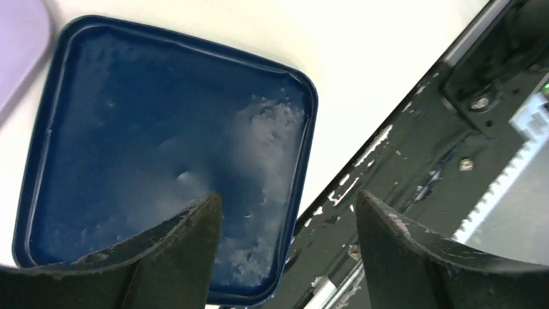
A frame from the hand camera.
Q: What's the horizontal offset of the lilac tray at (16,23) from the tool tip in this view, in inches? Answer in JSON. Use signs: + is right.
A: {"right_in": -7.2}
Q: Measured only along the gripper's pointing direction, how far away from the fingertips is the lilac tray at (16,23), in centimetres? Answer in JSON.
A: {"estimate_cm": 12.3}
